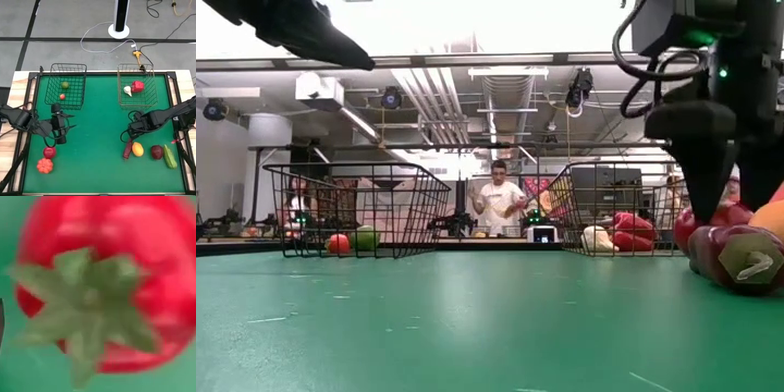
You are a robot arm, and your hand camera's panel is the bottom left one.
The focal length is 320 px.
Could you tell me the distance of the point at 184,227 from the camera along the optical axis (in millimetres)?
110

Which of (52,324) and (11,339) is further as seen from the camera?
(11,339)

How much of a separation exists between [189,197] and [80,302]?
0.09m

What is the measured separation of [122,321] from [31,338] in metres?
0.03

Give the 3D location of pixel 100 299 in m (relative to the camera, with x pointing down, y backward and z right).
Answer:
(0.001, -0.094, 0.001)

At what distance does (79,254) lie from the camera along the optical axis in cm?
9.3

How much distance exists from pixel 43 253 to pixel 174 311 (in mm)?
46

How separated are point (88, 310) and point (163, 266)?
28 millimetres

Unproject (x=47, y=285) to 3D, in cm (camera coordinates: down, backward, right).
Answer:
(-0.3, -9.6, -1.5)

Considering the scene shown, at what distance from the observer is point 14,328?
6.45 inches

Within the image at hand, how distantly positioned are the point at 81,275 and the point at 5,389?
0.353ft

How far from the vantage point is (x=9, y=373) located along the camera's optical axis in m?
0.17

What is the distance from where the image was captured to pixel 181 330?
11.0 cm

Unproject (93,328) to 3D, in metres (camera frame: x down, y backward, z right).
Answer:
(0.010, -0.094, -0.001)

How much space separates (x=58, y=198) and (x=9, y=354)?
0.09 meters

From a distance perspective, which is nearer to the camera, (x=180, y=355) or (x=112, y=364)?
(x=112, y=364)

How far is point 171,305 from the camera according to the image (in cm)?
10.5

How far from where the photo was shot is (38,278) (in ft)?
0.32

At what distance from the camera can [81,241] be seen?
10.0 centimetres

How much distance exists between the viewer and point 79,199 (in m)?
0.10

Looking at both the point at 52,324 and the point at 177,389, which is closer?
the point at 52,324
